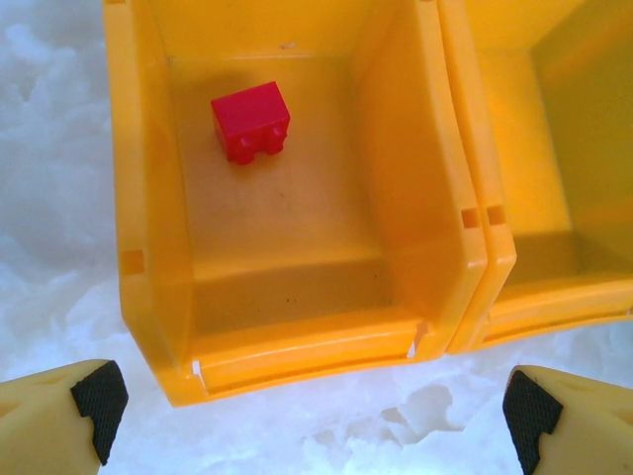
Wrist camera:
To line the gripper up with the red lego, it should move 2.8 centimeters to the left and 4.5 centimeters up.
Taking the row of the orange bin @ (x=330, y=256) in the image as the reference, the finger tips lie below it.
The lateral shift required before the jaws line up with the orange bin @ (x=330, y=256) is 0.9 centimeters to the right.
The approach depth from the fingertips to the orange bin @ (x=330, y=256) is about 11.2 centimeters.
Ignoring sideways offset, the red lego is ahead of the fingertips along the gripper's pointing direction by 11.4 centimeters.
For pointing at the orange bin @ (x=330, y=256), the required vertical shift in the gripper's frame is down.
